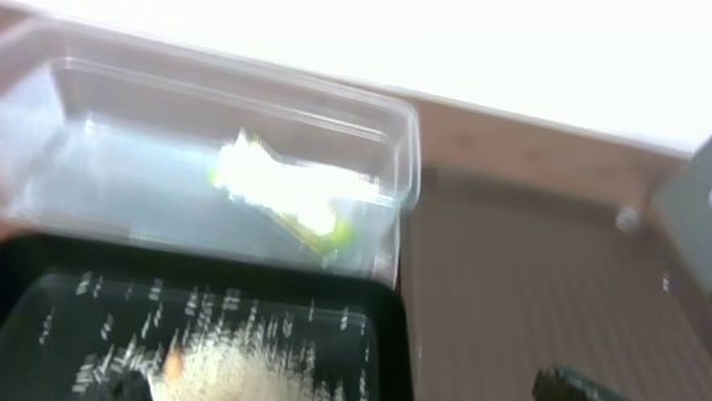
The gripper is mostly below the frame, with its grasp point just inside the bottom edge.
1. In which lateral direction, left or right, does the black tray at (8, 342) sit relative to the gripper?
left
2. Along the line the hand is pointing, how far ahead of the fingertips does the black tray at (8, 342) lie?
roughly 5.4 inches
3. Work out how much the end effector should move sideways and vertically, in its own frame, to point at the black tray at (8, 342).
8.2 inches to the left; 4.0 inches down
